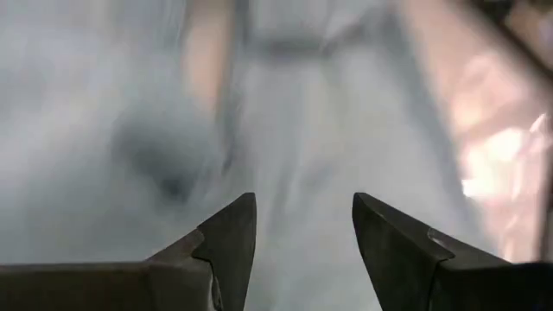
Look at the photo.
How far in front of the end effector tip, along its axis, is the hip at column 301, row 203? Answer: 11.1 cm.
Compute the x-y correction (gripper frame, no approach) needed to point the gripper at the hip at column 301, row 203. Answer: Right by 0.8 cm and down by 6.0 cm.
